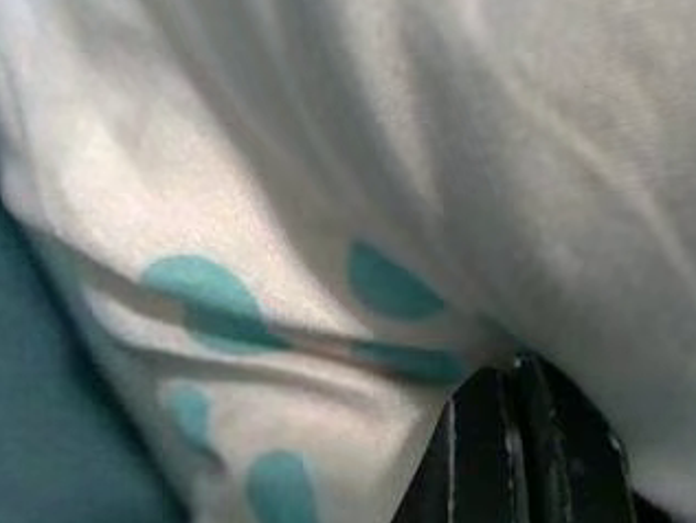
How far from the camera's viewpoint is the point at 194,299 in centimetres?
11.6

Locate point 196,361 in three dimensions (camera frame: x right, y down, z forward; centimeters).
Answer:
(-1.9, 1.3, 12.0)

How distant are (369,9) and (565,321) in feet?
0.10

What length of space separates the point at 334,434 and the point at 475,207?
47 millimetres

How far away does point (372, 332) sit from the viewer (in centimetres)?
11.0

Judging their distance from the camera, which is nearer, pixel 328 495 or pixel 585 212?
pixel 585 212

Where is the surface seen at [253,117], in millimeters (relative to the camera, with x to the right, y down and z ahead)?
(-11, -17, 109)

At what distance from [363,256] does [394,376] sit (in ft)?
0.05

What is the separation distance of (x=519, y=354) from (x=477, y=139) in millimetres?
25

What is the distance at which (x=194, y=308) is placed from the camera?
11.7 centimetres

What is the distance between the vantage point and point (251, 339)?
0.12 m

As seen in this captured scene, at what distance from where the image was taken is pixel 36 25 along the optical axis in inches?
5.33

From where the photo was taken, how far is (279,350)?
11.6 cm

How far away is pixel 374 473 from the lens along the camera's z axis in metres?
0.11

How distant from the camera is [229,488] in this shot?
0.12 m

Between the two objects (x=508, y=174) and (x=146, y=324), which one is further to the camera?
(x=146, y=324)

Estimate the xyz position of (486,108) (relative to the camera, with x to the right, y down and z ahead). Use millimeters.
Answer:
(11, -12, 70)

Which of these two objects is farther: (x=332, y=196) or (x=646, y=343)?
(x=332, y=196)

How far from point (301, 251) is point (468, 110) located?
46 millimetres

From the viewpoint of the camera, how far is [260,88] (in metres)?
0.10

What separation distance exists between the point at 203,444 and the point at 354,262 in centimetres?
3.4
